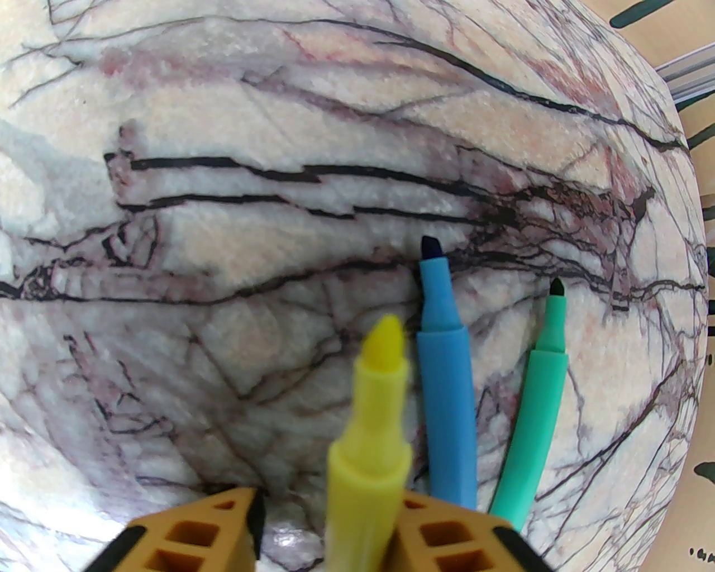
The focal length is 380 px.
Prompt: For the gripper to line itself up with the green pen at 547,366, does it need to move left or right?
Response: right

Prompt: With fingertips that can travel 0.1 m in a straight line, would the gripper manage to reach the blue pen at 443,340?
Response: yes

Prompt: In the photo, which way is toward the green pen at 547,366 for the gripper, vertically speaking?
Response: up

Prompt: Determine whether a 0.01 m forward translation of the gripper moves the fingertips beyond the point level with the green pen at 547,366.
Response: no

